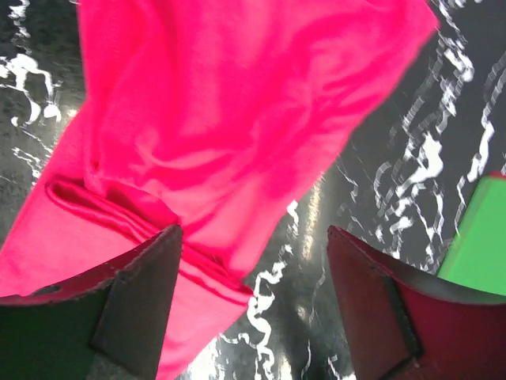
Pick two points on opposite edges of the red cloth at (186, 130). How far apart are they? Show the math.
Physical size ~ 16.7 cm
Opposite edges: (84, 61), (290, 200)
Apparent size = sqrt((290 - 84)**2 + (200 - 61)**2) = 249 px
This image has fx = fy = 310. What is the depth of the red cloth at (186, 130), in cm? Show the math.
Distance = focal length * physical size / apparent size = 310 * 16.7 / 249 = 20.8 cm
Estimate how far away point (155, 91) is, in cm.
20.0
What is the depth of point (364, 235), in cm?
28.8
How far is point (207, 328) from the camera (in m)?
0.258
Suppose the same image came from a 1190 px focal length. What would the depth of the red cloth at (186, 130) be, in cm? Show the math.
Distance = focal length * physical size / apparent size = 1190 * 16.7 / 249 = 79.8 cm
